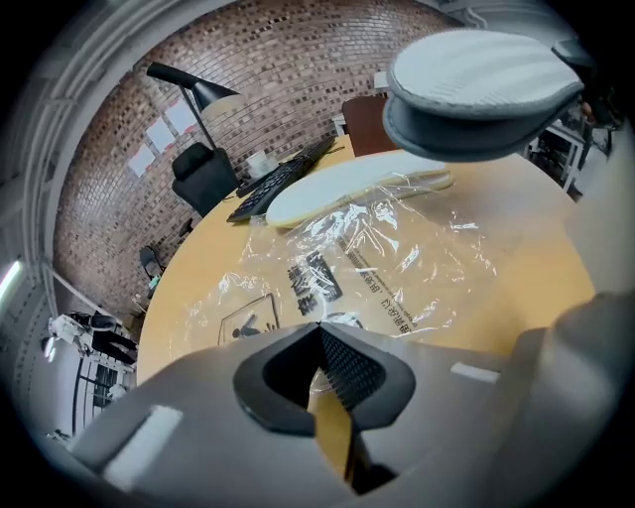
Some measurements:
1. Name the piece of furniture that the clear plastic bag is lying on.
The wooden table
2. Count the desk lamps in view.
One lamp
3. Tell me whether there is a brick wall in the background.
Yes, there is a brick wall in the background.
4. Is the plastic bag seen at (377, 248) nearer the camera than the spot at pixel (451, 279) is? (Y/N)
N
